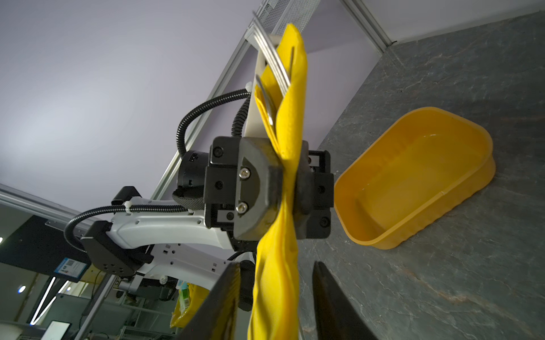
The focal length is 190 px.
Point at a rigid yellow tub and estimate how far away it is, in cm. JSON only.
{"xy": [412, 176], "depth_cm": 36.6}
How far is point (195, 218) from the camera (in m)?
0.28
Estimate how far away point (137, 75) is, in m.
0.54
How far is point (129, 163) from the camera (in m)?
0.61
